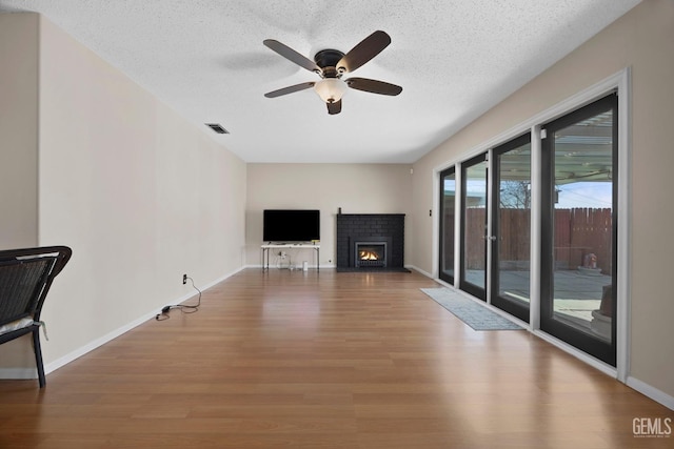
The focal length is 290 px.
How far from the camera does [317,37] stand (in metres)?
2.20

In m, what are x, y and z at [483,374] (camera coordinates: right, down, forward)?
(1.03, 1.06, 2.01)

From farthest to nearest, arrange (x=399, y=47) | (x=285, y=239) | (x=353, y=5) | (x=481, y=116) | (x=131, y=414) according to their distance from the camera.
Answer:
(x=285, y=239) → (x=481, y=116) → (x=399, y=47) → (x=353, y=5) → (x=131, y=414)

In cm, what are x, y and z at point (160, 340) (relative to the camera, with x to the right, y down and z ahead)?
(-157, 103, 255)

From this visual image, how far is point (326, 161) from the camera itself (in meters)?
6.60

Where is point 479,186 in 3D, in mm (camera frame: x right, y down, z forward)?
(1999, -531, 4012)

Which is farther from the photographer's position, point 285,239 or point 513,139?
point 285,239

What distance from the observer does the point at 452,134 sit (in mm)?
4570

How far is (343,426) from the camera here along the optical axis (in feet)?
4.89

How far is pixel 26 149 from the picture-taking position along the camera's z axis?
6.35ft

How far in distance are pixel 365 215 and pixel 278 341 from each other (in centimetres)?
459

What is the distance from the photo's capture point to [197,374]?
198 cm

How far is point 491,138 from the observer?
11.4ft

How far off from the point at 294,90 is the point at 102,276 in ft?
7.66

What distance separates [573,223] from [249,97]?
341 centimetres

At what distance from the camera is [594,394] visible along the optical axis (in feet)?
5.78

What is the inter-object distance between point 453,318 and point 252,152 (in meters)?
4.68

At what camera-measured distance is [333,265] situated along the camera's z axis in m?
6.84

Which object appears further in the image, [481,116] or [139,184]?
[481,116]

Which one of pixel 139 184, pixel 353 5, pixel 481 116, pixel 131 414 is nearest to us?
pixel 131 414

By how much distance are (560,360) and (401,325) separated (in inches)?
51.1

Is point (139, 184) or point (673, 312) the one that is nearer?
point (673, 312)

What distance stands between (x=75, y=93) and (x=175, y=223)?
5.68 feet
